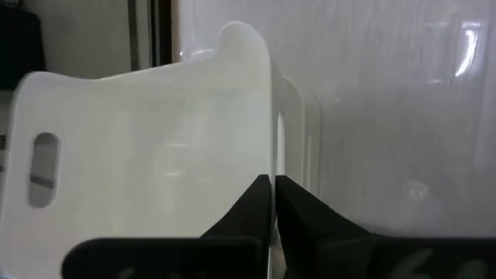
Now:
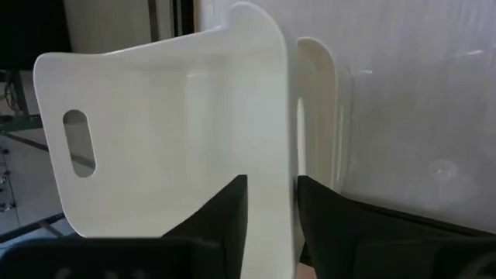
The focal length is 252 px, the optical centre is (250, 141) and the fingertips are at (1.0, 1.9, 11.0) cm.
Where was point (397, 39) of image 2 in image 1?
[360, 70]
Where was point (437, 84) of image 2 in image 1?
[400, 110]
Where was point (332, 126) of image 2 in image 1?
[303, 151]
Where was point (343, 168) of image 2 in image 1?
[314, 190]
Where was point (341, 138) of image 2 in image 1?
[312, 162]
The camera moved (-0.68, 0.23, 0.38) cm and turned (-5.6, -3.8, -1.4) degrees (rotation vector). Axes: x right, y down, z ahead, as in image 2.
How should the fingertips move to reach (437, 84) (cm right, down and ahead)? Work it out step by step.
In image 1: (400, 110)
Lens distortion: small
Corrected for the turn = (400, 110) rotated by (5.6, 3.8, 1.4) degrees = (428, 87)
Parallax in x = 428 - 437 = -9 px, too small to triangulate
Depth by eye ≈ 18.8 cm
Right of the camera ≈ 14.2 cm
Down from the camera ≈ -4.4 cm
Offset = (right, down, depth) - fingertips = (14.2, -4.4, 18.8) - (1.0, 1.9, 11.0) = (13.2, -6.3, 7.8) cm
If I closed now, would that point be between the fingertips? no
